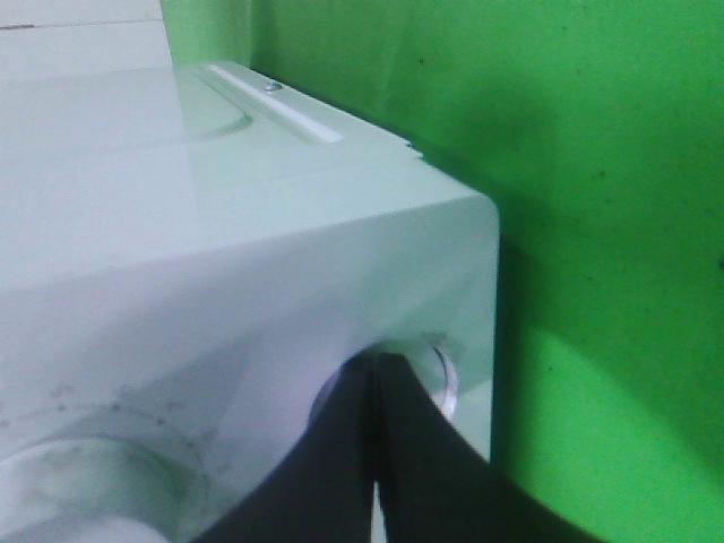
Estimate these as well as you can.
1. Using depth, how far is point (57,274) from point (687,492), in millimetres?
Close to 112 millimetres.
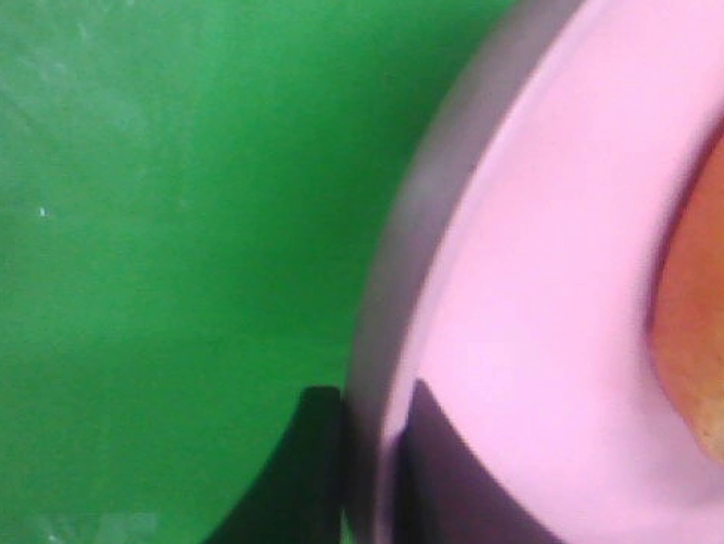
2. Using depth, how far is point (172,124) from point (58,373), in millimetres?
Close to 71 millimetres.
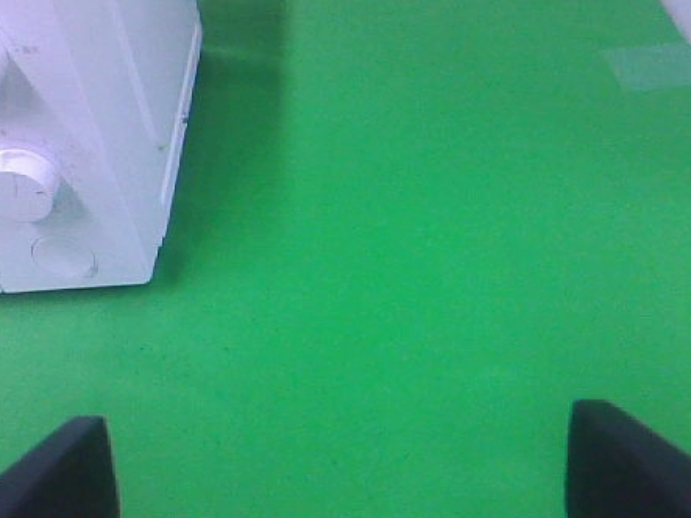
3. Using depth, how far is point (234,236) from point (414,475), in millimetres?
Close to 202 millimetres.
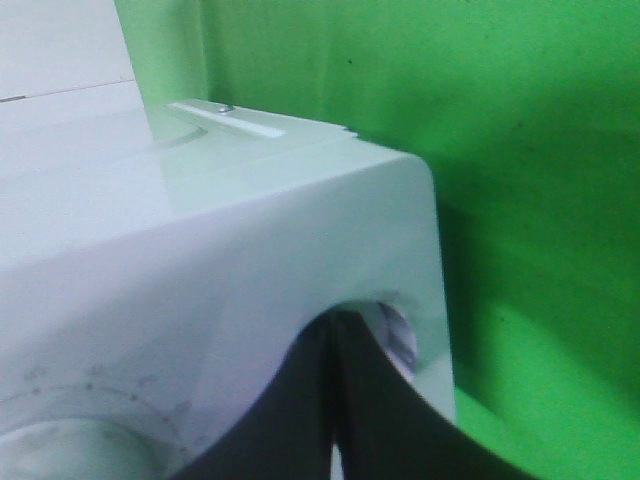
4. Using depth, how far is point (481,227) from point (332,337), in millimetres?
Close to 46 millimetres.
